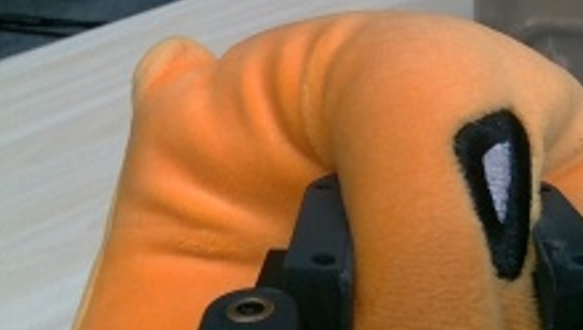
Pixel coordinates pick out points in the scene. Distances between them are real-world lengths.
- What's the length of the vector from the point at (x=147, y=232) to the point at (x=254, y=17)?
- Roughly 0.307 m.
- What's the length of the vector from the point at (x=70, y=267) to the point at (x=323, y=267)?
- Roughly 0.257 m.
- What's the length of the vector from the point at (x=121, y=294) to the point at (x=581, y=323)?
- Roughly 0.102 m.
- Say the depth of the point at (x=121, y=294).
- Roughly 0.138 m.
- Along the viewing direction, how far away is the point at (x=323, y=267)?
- Roughly 0.077 m.
